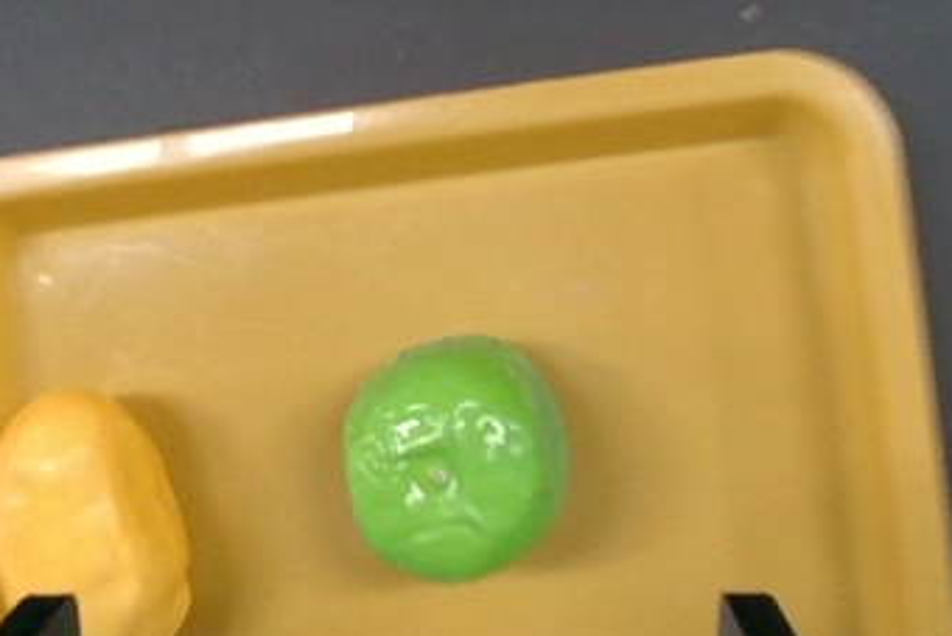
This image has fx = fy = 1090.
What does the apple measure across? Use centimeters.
6.6 centimetres

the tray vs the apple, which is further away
The tray

